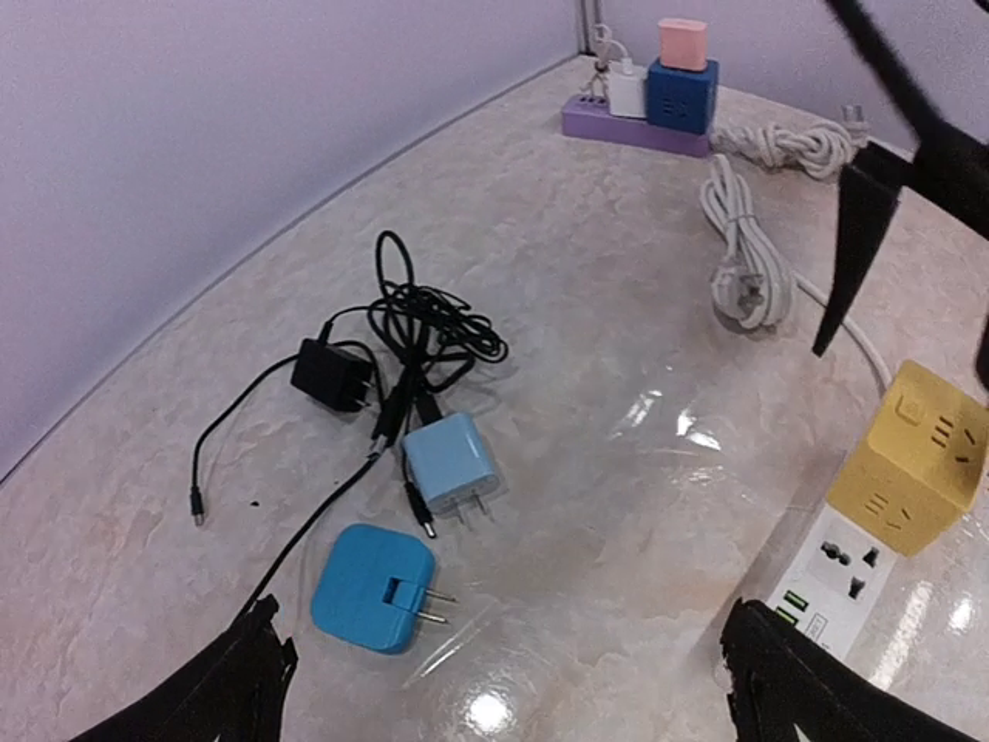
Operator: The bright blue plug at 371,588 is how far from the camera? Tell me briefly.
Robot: 26.4 centimetres.
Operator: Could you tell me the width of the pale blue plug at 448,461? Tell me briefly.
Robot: Close to 4.5 centimetres.
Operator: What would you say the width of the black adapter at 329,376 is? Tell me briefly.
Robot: 3.7 centimetres wide.
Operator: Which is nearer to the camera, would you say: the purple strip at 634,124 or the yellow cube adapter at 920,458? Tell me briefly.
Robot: I'd say the yellow cube adapter.
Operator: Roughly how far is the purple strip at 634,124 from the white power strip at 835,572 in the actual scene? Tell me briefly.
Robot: Just about 44.5 centimetres.
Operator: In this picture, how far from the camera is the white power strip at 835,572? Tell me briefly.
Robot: 21.1 centimetres.
